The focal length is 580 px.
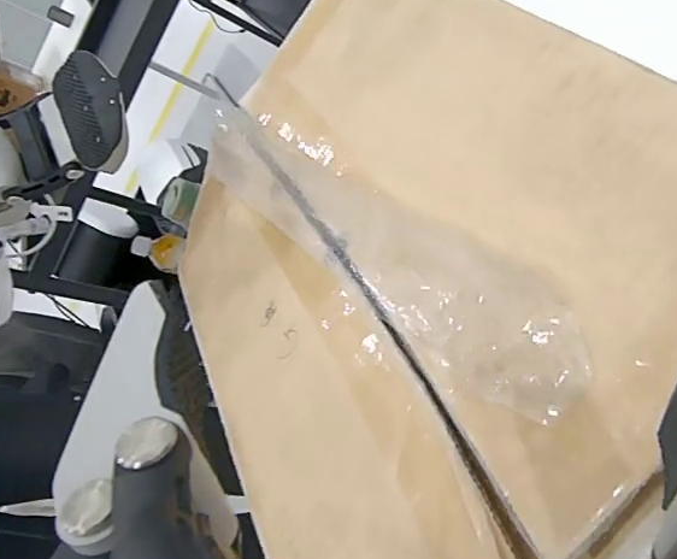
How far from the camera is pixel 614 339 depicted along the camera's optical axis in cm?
14.5

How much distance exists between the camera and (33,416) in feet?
3.108

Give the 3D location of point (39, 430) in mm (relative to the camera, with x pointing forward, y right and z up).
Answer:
(941, -412, -213)

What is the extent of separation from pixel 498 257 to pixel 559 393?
0.049 m

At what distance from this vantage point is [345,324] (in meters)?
0.242

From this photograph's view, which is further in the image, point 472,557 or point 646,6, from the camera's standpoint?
point 646,6

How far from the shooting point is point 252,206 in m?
0.330

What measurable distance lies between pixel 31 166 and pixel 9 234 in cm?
8.7

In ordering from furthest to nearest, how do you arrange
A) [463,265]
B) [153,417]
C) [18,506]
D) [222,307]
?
[18,506], [222,307], [463,265], [153,417]

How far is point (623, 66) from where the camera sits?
165 mm

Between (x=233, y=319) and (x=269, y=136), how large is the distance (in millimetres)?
97

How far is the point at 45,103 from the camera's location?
0.329 metres

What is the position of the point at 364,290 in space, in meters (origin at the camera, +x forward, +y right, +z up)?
(0.229, 0.009, -0.007)

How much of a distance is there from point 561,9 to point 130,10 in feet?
2.167

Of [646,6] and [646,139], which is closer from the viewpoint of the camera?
[646,139]

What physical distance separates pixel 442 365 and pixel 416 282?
3.3 cm

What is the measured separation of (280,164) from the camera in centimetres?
30.2

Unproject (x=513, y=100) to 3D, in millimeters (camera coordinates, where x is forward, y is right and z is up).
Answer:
(196, 60, 61)

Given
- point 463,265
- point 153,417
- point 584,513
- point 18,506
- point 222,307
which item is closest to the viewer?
point 153,417

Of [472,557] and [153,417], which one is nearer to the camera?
[153,417]

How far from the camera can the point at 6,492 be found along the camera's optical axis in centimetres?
89.4

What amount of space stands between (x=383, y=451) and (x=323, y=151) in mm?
139

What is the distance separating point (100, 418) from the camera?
0.098 meters
